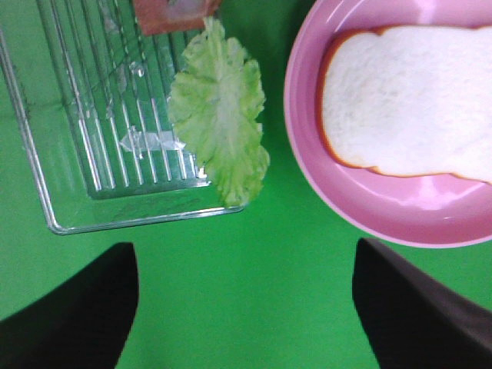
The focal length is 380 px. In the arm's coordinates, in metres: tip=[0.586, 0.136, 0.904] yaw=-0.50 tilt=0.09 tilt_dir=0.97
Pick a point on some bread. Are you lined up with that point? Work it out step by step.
Bread: at (405, 90)
Where the gripper would land: (239, 172)
Error right in the picture ~ 0.107 m
Error up in the picture ~ 0.047 m
Picture right, in the arm's axes = (cos(yaw), sin(yaw)) = (cos(-0.50), sin(-0.50)) = (0.878, -0.479)
Picture up, in the arm's axes = (-sin(yaw), cos(yaw)) = (0.479, 0.878)
Move = error right * picture right + error up * picture up = 0.107 * (0.878, -0.479) + 0.047 * (0.479, 0.878) = (0.116, -0.010) m
New position = tip + move = (0.586, 0.136) + (0.116, -0.010) = (0.702, 0.126) m
Length of the move = sqrt(0.116**2 + (-0.010)**2) = 0.116 m
Lined up (within 0.02 m)? 0.116 >= 0.02, so no
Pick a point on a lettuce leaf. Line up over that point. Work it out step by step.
Lettuce leaf: at (217, 96)
Where the gripper would land: (239, 172)
Error right in the picture ~ -0.014 m
Error up in the picture ~ 0.041 m
Picture right, in the arm's axes = (cos(yaw), sin(yaw)) = (cos(-0.50), sin(-0.50)) = (0.878, -0.479)
Picture up, in the arm's axes = (-sin(yaw), cos(yaw)) = (0.479, 0.878)
Move = error right * picture right + error up * picture up = -0.014 * (0.878, -0.479) + 0.041 * (0.479, 0.878) = (0.007, 0.043) m
New position = tip + move = (0.586, 0.136) + (0.007, 0.043) = (0.593, 0.179) m
Length of the move = sqrt(0.007**2 + 0.043**2) = 0.044 m
Already lined up (within 0.02 m)? 0.044 >= 0.02, so no
